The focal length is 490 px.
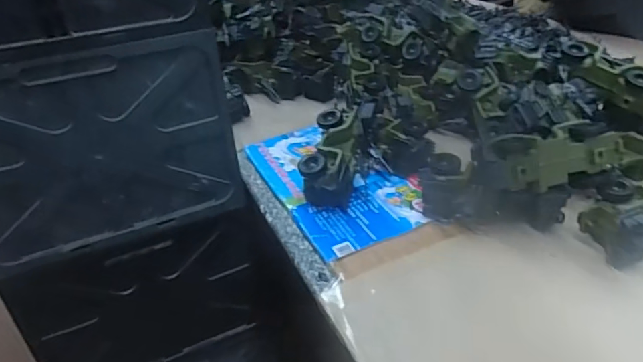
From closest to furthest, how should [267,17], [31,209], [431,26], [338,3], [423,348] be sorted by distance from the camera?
1. [423,348]
2. [31,209]
3. [431,26]
4. [267,17]
5. [338,3]

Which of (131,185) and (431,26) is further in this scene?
(431,26)

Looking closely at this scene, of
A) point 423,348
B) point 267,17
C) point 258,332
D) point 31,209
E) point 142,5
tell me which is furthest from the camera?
point 267,17

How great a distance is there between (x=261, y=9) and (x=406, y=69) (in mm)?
477

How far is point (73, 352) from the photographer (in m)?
0.94

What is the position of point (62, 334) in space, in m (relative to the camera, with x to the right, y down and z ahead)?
(-0.463, 0.274, 0.899)

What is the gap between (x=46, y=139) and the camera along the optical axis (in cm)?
75.3

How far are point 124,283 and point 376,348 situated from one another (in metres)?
0.55

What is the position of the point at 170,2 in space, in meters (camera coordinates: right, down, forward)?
(-0.225, -0.268, 0.721)

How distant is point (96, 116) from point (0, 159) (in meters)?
0.15

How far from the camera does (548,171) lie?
2.066 ft

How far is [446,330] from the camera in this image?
0.55m

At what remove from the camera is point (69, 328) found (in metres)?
0.90

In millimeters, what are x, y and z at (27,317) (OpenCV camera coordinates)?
(-497, 230, 850)

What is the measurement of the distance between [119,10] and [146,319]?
58.0 cm

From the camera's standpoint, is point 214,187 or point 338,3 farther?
point 338,3

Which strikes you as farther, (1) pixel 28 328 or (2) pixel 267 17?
(2) pixel 267 17

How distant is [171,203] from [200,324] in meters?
0.30

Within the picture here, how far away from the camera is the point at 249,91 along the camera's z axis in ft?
3.88

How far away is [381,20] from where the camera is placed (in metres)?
1.09

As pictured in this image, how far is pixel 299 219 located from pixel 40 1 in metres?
0.48

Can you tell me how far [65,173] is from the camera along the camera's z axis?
787mm

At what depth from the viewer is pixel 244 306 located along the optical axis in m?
1.08
